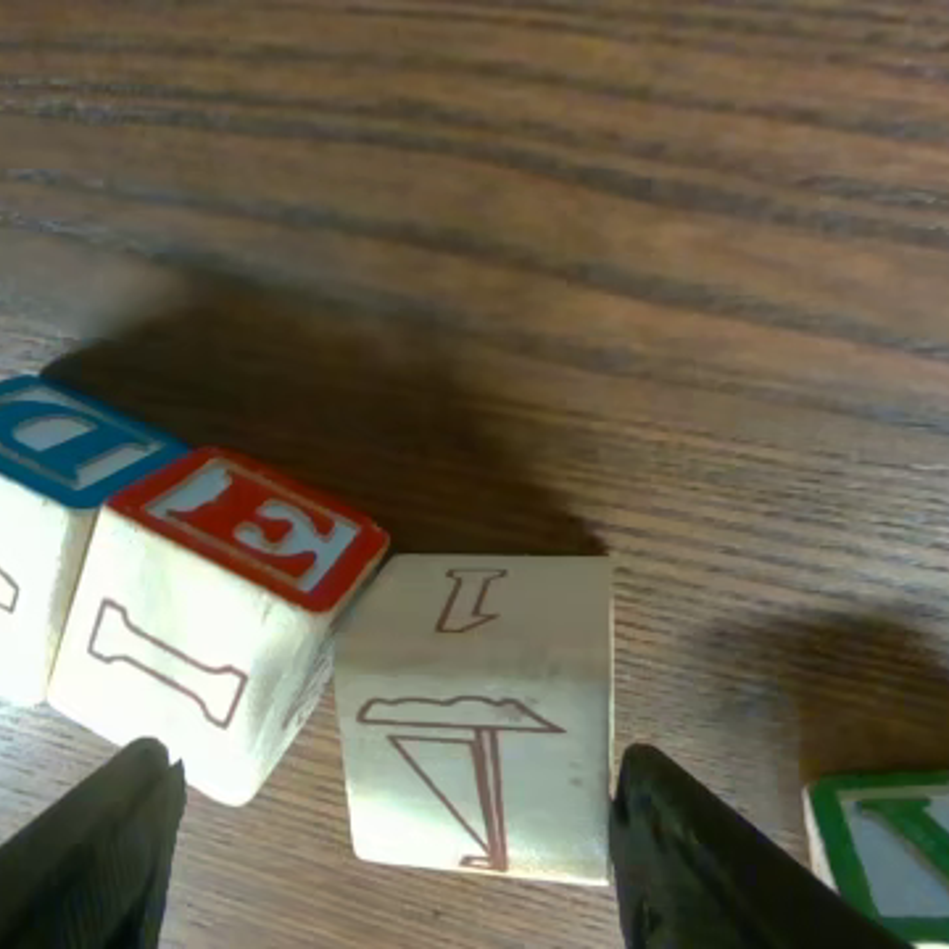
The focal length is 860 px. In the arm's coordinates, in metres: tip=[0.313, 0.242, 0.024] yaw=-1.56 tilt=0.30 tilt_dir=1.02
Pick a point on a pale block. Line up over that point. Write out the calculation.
Pale block: at (475, 710)
Going straight down, the gripper lands at: (398, 765)
Gap right in the picture ≈ 0.008 m
Gap up in the picture ≈ 0.008 m
Picture right, in the arm's axes = (cos(yaw), sin(yaw)) = (cos(-1.56), sin(-1.56)) = (0.011, -1.000)
Picture up, in the arm's axes = (-sin(yaw), cos(yaw)) = (1.000, 0.011)
Move = gap right · picture right + gap up · picture up = 0.008 · (0.011, -1.000) + 0.008 · (1.000, 0.011) = (0.008, -0.008) m
Target = tip + move = (0.313, 0.242) + (0.008, -0.008) = (0.321, 0.234) m
Length of the move = √(0.008² + (-0.008)²) = 0.011 m
Lined up before the move (within 0.02 m)? 0.011 < 0.02, so yes
